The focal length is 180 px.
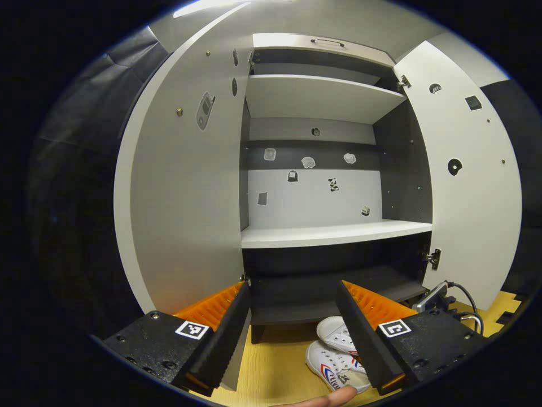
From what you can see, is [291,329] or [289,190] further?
[289,190]

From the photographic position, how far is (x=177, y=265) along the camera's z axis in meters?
0.108

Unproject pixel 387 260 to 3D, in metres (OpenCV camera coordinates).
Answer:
(0.414, 0.237, 0.520)

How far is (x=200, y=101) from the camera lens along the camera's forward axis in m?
0.136

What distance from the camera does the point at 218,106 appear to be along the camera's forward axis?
188 mm

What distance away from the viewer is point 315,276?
0.496 m

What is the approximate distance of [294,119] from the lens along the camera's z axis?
593mm

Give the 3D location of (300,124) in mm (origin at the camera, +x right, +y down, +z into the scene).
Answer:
(101, -326, 593)

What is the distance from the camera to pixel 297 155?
591 mm

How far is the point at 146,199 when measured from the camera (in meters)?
0.083

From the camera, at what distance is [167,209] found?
0.345 feet

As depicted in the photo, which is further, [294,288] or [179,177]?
[294,288]

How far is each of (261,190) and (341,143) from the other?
0.355 metres

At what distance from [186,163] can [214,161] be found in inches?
2.77

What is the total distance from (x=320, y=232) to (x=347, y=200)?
0.263m

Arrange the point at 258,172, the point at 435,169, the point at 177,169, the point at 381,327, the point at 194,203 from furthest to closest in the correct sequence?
the point at 258,172
the point at 435,169
the point at 194,203
the point at 177,169
the point at 381,327

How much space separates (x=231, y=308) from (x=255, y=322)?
258mm

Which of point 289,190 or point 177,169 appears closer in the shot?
point 177,169

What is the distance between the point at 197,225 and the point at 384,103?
2.110 feet

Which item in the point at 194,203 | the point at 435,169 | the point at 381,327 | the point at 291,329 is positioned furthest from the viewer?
the point at 291,329

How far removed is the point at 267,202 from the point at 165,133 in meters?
0.499

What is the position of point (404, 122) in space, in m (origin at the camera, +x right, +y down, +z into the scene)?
(0.408, -0.296, 0.395)

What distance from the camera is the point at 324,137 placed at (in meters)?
0.595
